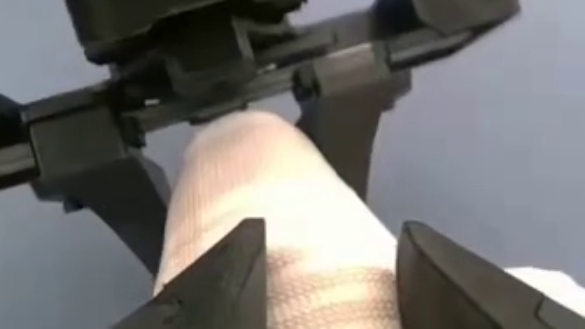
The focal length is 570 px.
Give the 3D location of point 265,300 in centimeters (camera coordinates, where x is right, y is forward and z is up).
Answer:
(-0.5, 9.5, -2.2)

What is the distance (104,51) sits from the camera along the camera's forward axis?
0.136 m

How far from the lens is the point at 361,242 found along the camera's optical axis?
10.9cm

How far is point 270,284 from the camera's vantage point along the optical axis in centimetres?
10.1

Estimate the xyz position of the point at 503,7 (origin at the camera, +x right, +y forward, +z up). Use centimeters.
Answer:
(6.1, 16.4, 4.5)

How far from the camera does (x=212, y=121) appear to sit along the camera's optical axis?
161 mm

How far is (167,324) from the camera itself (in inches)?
2.58

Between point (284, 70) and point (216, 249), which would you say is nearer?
point (216, 249)

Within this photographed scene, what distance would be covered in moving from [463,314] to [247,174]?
66mm

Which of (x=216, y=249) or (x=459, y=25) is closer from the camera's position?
(x=216, y=249)

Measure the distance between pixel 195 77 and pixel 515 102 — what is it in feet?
0.587

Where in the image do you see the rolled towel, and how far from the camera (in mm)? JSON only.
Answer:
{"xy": [298, 263], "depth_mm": 103}

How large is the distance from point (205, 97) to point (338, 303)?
7.8 centimetres

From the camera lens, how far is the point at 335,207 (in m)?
0.119

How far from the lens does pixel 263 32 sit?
0.495 ft

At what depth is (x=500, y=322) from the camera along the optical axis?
0.069 metres

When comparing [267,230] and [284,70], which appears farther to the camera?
[284,70]

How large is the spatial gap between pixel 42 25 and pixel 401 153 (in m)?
0.241
